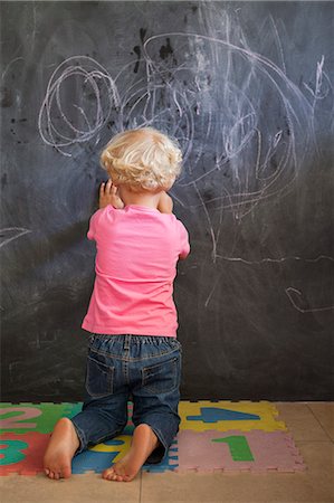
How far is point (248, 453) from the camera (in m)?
1.910
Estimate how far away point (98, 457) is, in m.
1.837
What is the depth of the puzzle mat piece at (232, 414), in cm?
218.8
